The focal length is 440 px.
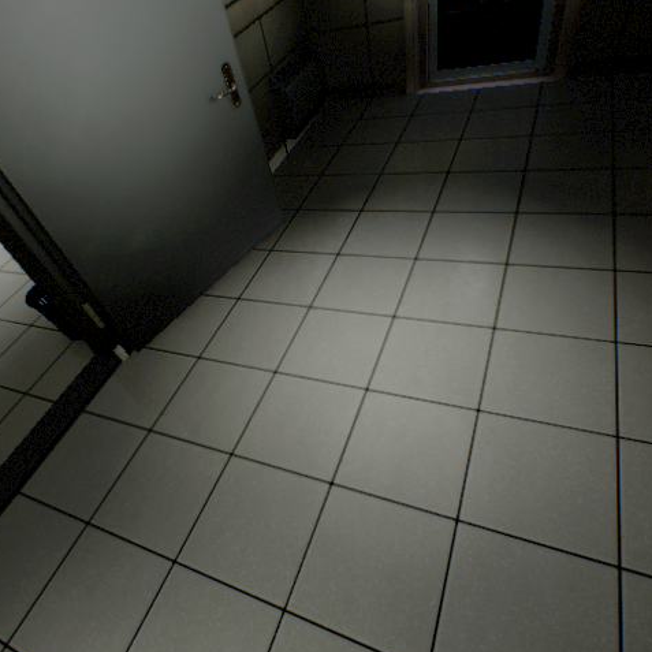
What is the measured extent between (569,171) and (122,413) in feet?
10.4

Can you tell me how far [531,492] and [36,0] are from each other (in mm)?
2657

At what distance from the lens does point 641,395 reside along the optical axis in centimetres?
185

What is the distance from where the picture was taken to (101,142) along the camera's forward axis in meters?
2.06

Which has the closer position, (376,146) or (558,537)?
(558,537)

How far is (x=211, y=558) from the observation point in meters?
1.64

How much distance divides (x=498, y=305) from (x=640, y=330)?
0.60 metres

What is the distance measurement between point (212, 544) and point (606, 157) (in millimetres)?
3325

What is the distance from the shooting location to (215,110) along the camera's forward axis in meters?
2.52

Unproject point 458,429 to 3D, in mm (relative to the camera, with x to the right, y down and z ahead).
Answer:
(555, 448, 1870)

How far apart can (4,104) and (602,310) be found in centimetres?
274

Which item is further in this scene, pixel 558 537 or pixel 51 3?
pixel 51 3

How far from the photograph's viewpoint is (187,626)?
1.48 m

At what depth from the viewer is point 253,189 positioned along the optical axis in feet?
9.62

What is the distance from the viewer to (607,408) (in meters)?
1.83

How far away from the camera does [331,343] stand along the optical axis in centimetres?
236

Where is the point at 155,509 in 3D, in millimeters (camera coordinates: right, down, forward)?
(-764, 817, 1835)

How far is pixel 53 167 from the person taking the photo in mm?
1916

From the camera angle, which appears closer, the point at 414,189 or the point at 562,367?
the point at 562,367

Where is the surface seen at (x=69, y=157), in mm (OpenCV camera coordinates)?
(-1162, -749, 1957)

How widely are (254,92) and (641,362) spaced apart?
320 centimetres

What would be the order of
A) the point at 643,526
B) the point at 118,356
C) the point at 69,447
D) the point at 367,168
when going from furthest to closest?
the point at 367,168 > the point at 118,356 > the point at 69,447 > the point at 643,526

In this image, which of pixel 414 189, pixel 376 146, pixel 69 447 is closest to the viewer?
pixel 69 447
